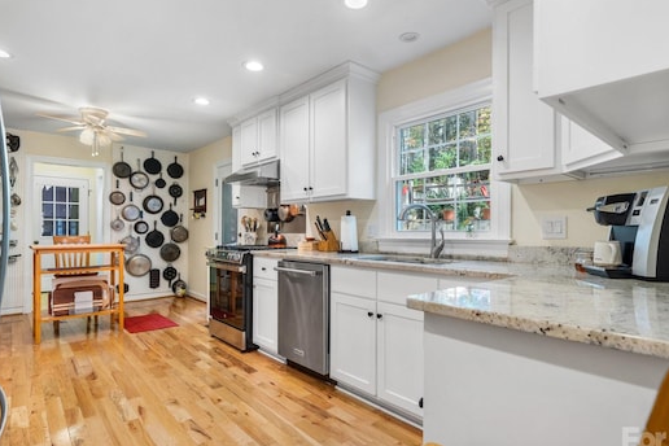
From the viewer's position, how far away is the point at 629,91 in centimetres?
88

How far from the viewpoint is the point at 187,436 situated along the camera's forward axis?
1985 mm

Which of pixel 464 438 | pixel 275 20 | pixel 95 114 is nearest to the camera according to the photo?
pixel 464 438

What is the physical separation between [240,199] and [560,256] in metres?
3.11

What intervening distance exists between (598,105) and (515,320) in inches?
25.5

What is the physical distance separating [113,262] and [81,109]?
5.64 ft

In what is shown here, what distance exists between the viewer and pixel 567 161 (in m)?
1.74

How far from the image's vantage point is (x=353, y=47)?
269 centimetres

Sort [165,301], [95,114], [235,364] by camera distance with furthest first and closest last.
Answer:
[165,301] > [95,114] > [235,364]

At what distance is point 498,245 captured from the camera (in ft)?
7.69

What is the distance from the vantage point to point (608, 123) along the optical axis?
45.9 inches

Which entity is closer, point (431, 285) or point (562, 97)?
point (562, 97)

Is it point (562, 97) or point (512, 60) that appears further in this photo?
point (512, 60)

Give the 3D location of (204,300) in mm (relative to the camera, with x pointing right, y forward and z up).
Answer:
(-1948, 5656, -1157)

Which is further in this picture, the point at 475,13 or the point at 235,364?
the point at 235,364

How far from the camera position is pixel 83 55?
2.84 metres

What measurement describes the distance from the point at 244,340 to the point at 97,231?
12.7 ft

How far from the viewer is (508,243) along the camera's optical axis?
2288 millimetres

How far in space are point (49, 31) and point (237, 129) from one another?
1.96 metres

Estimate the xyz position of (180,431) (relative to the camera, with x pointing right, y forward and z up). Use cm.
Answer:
(-83, 204, -113)

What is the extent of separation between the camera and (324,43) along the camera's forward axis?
2638 millimetres

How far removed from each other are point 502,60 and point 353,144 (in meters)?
1.24

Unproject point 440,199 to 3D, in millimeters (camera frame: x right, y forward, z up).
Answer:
(784, 2761, 177)
